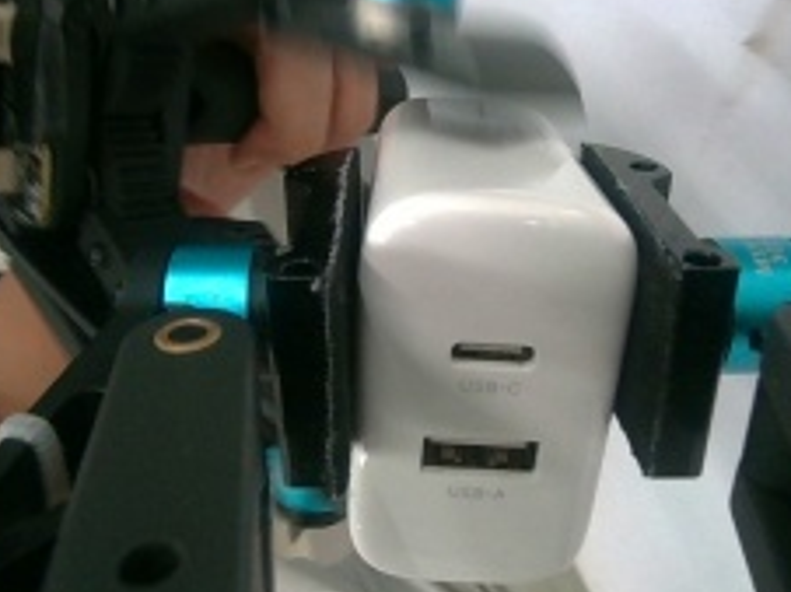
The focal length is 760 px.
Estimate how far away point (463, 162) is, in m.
0.10
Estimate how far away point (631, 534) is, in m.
0.21
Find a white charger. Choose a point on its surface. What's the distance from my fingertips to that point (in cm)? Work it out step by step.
Where the fingertips would meet: at (468, 310), depth ≈ 11.2 cm
White charger: at (498, 246), depth ≈ 8.9 cm
Ahead = object depth - fingertip depth = 8.9 - 11.2 = -2.3 cm
Right of the fingertips ≈ 0.2 cm
Down from the fingertips ≈ -0.9 cm
Total distance = √(ahead² + right² + down²) = √((-2.3)² + 0.2² + (-0.9)²) = 2.5 cm
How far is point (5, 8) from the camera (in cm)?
14.3
